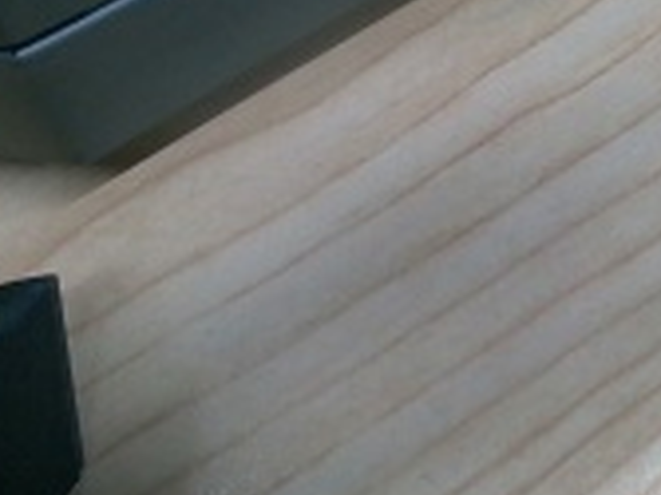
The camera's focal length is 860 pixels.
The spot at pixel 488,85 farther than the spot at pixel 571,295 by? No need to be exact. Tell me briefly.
I'd say 21 millimeters.

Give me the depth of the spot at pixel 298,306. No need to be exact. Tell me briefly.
It's 132 millimeters away.

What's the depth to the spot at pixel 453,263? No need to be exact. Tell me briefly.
Roughly 134 millimeters from the viewpoint.

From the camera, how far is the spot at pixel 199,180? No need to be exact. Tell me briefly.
144 millimeters or so.

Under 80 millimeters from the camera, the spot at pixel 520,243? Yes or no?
no

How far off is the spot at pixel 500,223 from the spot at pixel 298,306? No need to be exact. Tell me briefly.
Close to 35 millimeters.

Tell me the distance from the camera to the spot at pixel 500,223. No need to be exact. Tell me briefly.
Approximately 138 millimeters.

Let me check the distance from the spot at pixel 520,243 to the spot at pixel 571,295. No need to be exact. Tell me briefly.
~12 millimeters

